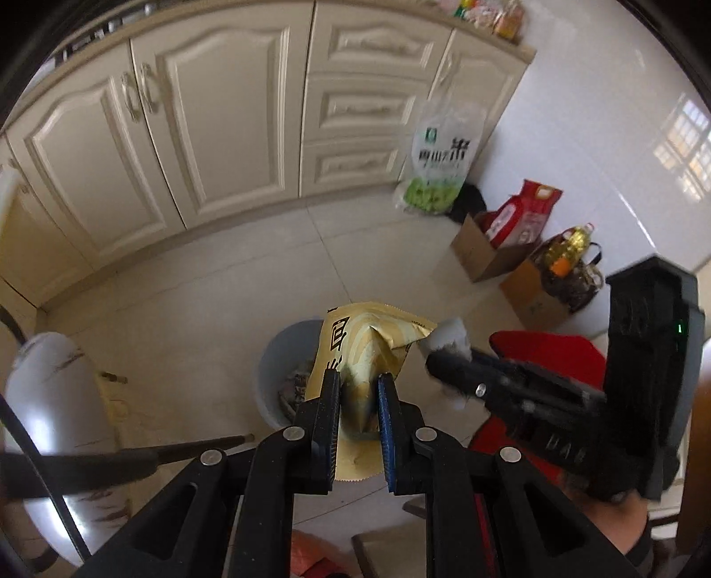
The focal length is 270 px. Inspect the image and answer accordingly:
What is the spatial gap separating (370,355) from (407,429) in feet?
0.133

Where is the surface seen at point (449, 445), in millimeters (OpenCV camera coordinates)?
(25, 40, 69)

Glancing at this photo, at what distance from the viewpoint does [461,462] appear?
6.2cm

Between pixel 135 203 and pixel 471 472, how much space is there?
0.937m

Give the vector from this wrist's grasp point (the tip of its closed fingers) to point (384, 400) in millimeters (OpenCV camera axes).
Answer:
(8, -1, -35)

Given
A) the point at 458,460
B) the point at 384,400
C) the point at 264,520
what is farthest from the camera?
the point at 384,400

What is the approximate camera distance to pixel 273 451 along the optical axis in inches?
2.56

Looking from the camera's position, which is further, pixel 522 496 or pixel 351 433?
pixel 351 433

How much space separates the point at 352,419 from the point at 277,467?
2.09 inches

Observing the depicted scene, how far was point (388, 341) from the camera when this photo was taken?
0.122 m

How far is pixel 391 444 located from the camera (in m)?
0.074

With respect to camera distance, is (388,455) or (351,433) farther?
(351,433)

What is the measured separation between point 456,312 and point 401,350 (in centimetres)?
78.3

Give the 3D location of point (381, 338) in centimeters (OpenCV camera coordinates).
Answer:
(0.8, 1.4, 12.2)

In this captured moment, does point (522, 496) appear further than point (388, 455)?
No

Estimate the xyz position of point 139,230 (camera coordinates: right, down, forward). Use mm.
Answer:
(-722, -246, 657)

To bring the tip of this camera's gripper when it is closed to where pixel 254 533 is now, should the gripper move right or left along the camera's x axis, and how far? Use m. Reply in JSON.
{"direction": "left", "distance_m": 0.021}

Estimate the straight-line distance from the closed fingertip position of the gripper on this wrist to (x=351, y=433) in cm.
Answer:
2.9

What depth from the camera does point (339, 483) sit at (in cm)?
63.1

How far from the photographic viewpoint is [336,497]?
2.014ft

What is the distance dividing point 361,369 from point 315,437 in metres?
0.043

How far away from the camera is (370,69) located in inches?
20.69

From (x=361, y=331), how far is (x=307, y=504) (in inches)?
28.18

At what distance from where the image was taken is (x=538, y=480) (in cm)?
5.1

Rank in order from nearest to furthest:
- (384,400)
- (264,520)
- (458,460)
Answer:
(264,520)
(458,460)
(384,400)

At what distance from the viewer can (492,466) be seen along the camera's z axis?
2.51 inches
